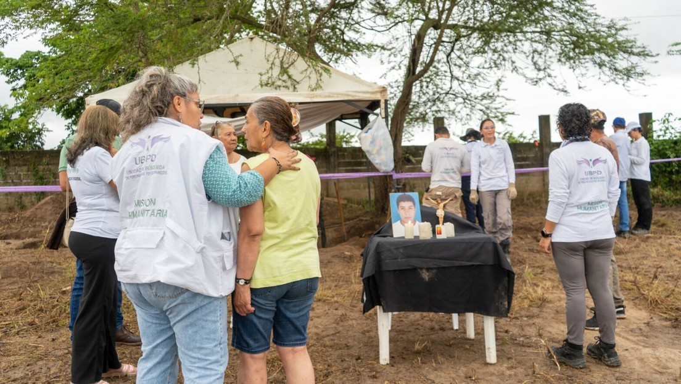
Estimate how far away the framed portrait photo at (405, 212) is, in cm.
426.6
